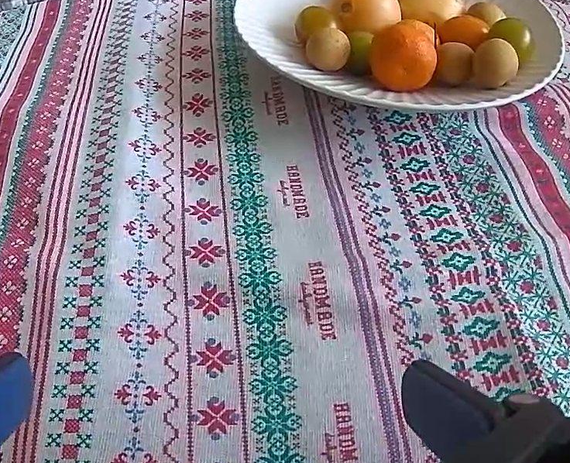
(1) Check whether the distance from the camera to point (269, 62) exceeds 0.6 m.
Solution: no
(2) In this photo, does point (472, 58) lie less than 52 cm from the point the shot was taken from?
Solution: yes
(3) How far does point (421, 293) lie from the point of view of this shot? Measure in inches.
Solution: about 10.0 in
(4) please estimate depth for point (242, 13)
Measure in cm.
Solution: about 34.4 cm
